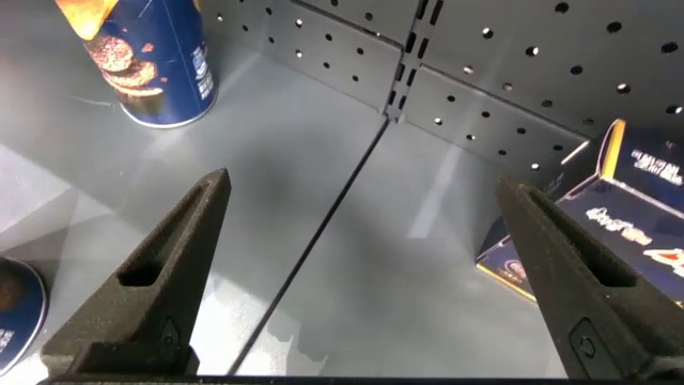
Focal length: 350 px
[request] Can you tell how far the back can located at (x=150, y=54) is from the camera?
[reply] 19.6 centimetres
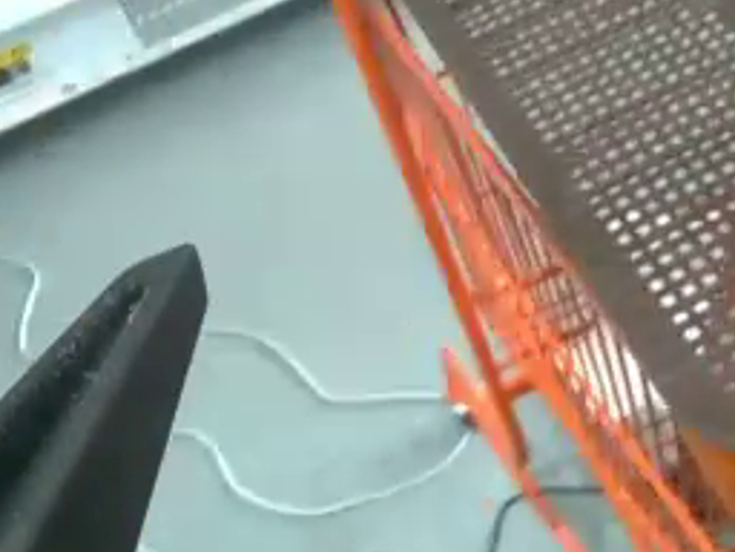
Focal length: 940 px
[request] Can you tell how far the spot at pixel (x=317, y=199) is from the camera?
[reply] 151.3 centimetres
